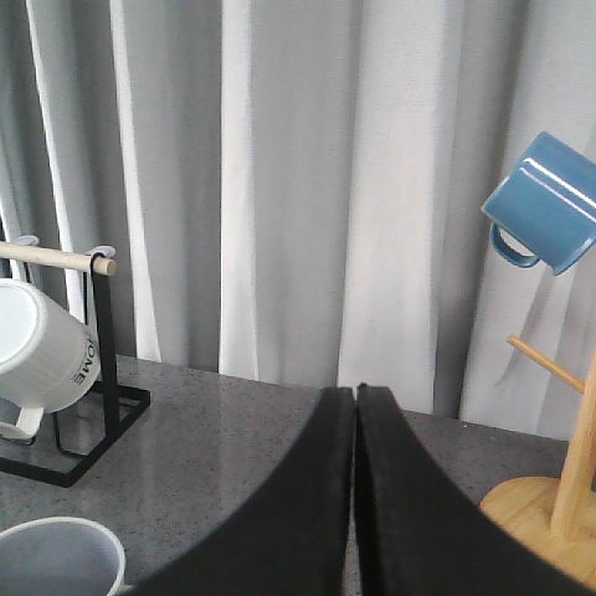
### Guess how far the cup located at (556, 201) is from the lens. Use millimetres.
Roughly 372 millimetres

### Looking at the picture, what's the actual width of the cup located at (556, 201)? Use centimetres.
Roughly 6.6 centimetres

